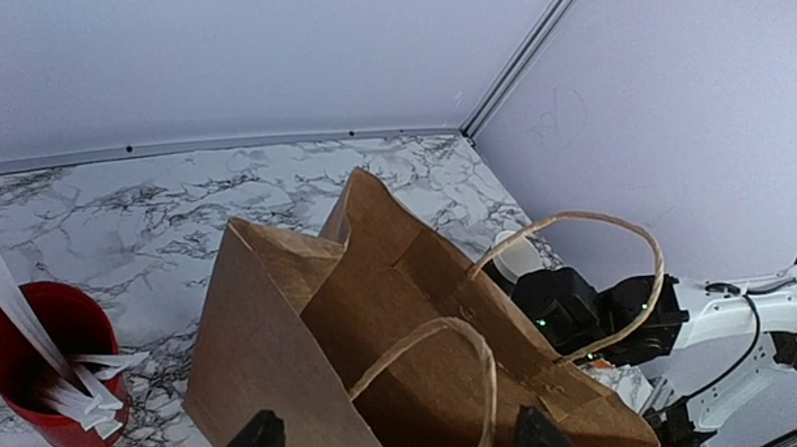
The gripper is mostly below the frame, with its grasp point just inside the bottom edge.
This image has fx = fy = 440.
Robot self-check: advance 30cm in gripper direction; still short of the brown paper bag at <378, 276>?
no

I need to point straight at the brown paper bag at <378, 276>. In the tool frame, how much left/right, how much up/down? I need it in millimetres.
left 11mm, down 74mm

